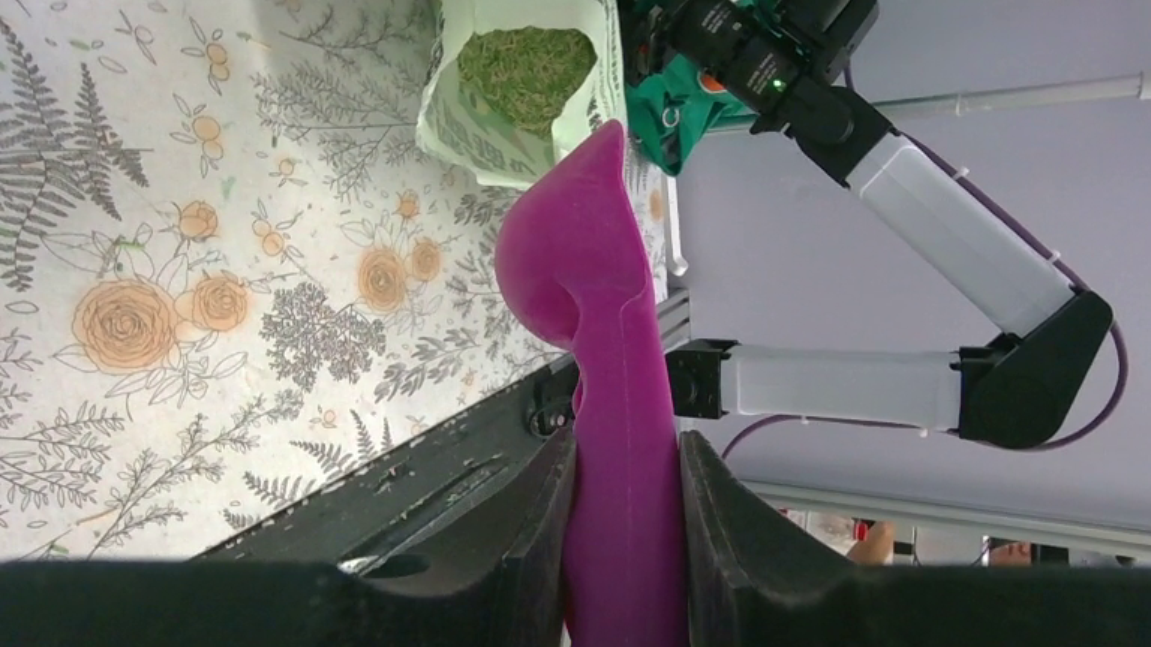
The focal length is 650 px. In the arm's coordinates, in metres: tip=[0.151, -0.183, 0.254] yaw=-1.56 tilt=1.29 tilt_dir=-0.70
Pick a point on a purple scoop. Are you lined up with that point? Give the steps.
Purple scoop: at (571, 262)
Spot straight below the gripper: (46, 380)
Error right in the picture: about 0.024 m
Error up in the picture: about 0.041 m
Picture right, in the arm's axes = (cos(yaw), sin(yaw)) = (cos(-1.56), sin(-1.56)) = (0.011, -1.000)
Picture up, in the arm's axes = (-sin(yaw), cos(yaw)) = (1.000, 0.011)
Move = error right * picture right + error up * picture up = 0.024 * (0.011, -1.000) + 0.041 * (1.000, 0.011) = (0.041, -0.024) m
Target = tip + move = (0.151, -0.183) + (0.041, -0.024) = (0.192, -0.207) m
Distance to move = sqrt(0.041^2 + (-0.024)^2) = 0.048 m
Lined up (within 0.02 m)? 0.048 >= 0.02, so no
